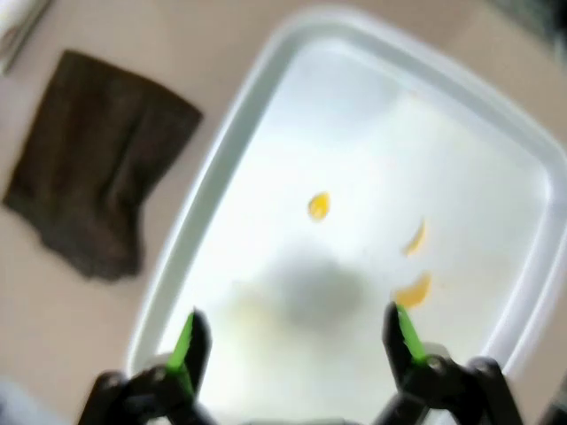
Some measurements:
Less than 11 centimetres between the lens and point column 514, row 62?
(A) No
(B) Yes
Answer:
(A)
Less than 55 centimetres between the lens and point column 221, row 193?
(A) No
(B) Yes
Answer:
(B)
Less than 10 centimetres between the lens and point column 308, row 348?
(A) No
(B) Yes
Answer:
(A)
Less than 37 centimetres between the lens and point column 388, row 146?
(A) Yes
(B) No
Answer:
(A)
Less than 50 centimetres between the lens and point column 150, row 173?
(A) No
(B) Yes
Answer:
(B)
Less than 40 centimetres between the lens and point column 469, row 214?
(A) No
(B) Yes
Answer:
(B)
